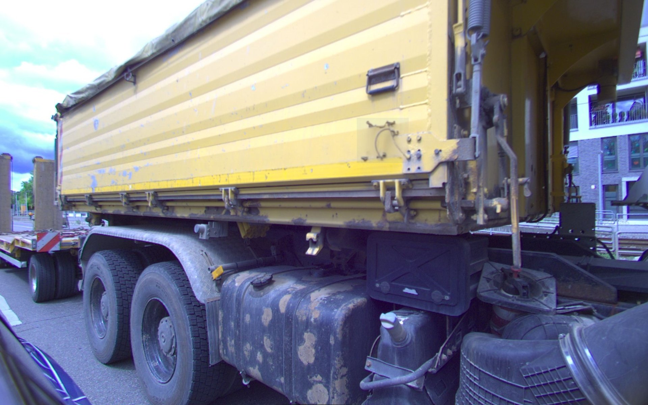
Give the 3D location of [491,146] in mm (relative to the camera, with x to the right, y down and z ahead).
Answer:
(627, -194, 1225)

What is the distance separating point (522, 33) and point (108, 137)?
3.02 meters

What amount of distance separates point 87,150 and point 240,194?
256 cm

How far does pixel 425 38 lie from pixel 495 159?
487 millimetres

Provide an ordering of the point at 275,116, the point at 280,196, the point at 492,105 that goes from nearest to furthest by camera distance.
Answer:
the point at 492,105 < the point at 280,196 < the point at 275,116

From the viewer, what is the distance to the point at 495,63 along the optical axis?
1.24 metres

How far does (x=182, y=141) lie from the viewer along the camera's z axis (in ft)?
6.01

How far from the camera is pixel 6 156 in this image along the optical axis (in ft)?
38.7

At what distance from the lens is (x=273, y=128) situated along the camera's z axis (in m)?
1.89

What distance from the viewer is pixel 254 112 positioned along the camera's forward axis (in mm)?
1903

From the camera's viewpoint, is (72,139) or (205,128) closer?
(205,128)

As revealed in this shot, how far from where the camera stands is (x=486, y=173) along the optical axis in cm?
122

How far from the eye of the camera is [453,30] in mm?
1010

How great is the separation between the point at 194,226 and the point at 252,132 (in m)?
1.33

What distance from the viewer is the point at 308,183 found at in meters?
1.50

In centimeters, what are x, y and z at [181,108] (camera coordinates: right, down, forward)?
(-73, -48, 179)

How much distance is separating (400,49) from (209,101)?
929 mm

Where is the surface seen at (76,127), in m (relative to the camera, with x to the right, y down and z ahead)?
(-2.53, -0.75, 3.51)

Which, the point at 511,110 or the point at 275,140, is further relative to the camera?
the point at 275,140

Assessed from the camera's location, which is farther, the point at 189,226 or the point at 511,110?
the point at 189,226

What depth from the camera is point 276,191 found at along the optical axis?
158 cm

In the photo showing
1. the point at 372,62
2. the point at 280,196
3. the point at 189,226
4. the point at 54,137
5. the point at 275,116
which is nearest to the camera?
the point at 372,62

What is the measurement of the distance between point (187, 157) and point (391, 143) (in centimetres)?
112
